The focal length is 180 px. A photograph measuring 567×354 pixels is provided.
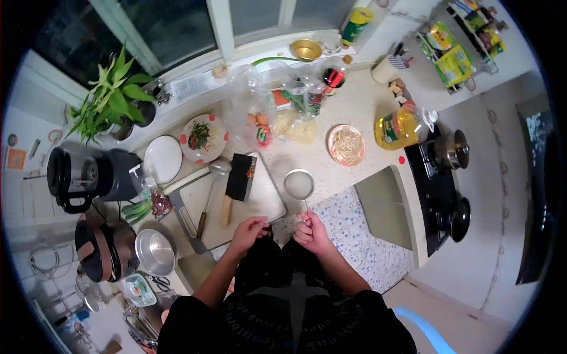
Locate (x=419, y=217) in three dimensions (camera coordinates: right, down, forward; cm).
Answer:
(80.1, 25.5, 79.2)

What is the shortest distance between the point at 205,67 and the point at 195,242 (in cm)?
70.0

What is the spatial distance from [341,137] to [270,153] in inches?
12.06

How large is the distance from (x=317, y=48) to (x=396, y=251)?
2.11 meters

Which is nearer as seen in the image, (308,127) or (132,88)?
(132,88)

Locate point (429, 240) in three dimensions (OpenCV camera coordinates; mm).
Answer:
(944, 423, 795)

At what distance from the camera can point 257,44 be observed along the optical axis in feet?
1.86

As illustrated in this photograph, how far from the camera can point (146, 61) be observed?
1.365ft

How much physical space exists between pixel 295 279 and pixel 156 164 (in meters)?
0.72

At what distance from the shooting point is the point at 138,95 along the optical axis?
31.3cm

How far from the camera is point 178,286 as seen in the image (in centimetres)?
63.8

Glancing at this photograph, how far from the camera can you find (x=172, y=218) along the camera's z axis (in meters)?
0.67

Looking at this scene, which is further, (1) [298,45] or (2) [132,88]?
(1) [298,45]

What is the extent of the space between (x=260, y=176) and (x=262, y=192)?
6.1 cm

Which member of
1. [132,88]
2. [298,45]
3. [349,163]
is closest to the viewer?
[132,88]

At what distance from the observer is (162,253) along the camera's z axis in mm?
641

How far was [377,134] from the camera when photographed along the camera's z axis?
2.535ft

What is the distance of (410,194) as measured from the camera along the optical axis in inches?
31.42

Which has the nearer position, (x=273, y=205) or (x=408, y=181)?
(x=273, y=205)

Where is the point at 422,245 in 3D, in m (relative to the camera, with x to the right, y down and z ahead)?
(0.880, 0.447, 0.791)

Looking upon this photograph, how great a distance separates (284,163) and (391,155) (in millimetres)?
555

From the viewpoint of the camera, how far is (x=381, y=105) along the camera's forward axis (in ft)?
2.76

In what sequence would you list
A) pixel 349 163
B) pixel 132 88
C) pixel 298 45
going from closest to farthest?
1. pixel 132 88
2. pixel 298 45
3. pixel 349 163
